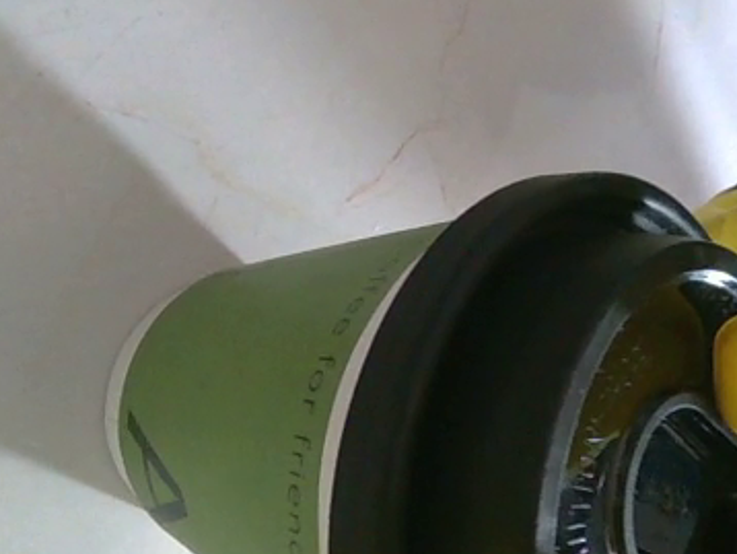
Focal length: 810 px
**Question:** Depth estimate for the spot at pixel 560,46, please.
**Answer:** 277 millimetres

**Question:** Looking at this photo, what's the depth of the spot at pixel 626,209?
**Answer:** 117 millimetres

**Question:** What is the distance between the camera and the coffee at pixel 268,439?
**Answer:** 116 millimetres

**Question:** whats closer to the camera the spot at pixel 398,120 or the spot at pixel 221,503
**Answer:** the spot at pixel 221,503

